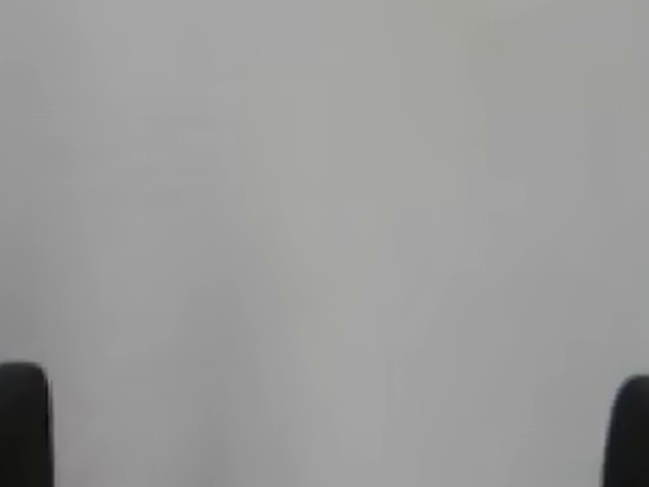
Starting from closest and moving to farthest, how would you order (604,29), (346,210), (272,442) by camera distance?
1. (272,442)
2. (346,210)
3. (604,29)

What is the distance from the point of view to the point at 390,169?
407mm

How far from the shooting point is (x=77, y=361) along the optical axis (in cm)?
35.4

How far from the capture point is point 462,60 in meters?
0.439

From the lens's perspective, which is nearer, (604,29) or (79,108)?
(79,108)

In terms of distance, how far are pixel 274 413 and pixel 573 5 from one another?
0.230 meters

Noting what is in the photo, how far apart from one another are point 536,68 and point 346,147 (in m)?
0.093

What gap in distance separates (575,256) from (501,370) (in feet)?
0.186

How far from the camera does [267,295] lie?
1.228ft

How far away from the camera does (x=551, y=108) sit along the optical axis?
43.3 cm

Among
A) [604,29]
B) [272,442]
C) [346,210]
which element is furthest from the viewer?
[604,29]

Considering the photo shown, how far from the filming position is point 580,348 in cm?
38.1

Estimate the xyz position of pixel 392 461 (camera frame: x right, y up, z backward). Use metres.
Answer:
(0.022, -0.069, -0.352)

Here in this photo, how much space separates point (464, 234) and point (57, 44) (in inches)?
6.82

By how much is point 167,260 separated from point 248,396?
0.056 m

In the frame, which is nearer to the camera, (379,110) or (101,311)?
(101,311)

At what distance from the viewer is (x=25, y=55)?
409 millimetres

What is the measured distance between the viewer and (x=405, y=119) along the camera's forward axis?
420 millimetres

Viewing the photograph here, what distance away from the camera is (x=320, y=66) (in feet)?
1.402

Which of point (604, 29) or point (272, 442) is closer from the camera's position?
point (272, 442)

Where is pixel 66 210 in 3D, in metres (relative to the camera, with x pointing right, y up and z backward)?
(-0.091, 0.012, -0.380)

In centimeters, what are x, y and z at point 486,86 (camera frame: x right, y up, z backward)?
(6.6, 6.4, -43.4)

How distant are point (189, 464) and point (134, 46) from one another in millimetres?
168
